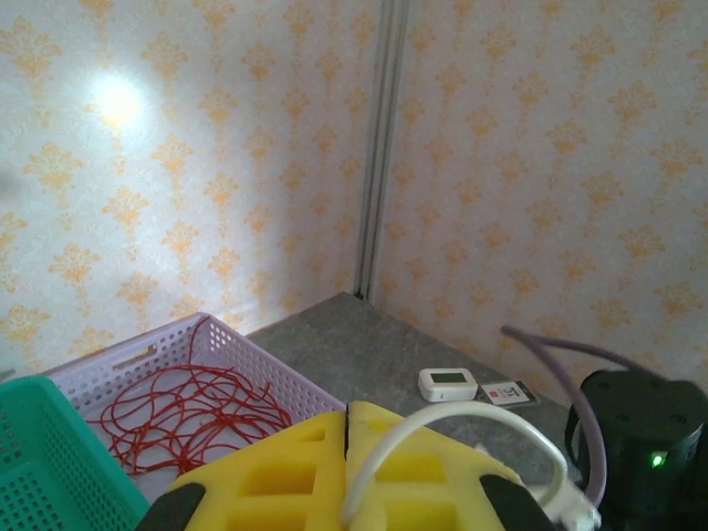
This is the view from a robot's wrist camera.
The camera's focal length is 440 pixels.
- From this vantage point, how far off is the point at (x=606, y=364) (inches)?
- Approx. 27.6 inches.
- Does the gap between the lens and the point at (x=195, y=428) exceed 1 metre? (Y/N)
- N.
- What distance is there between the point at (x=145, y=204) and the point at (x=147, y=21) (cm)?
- Approx. 22.2 centimetres.
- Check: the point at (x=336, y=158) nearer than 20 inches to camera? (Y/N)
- N.
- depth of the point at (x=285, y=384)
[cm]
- Approx. 61.6 centimetres.
